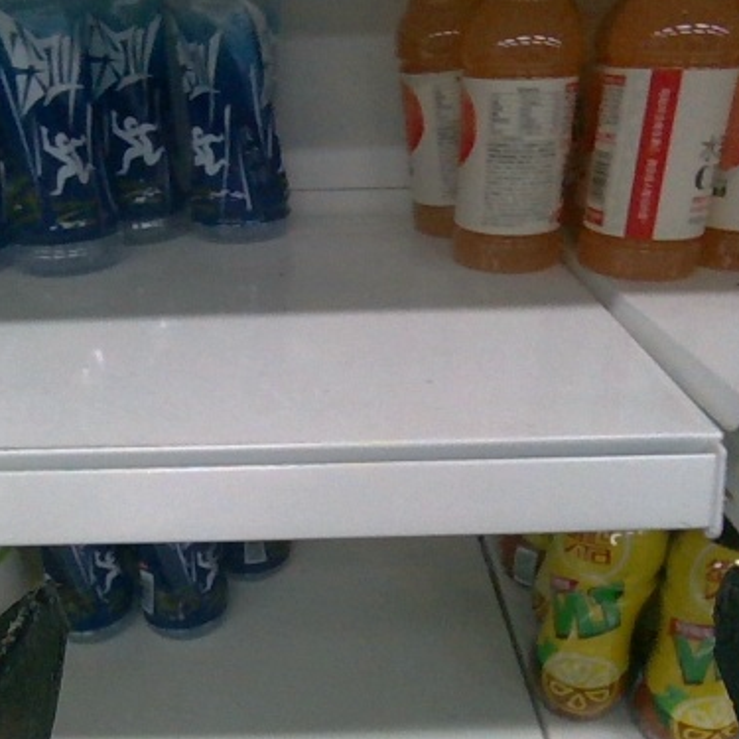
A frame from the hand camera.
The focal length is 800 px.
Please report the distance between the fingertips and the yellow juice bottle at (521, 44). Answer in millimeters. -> 388mm
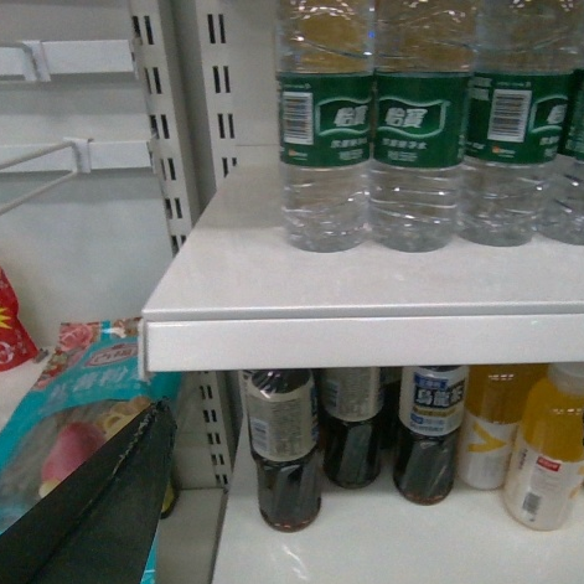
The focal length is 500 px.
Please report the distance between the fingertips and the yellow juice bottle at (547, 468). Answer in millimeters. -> 410mm
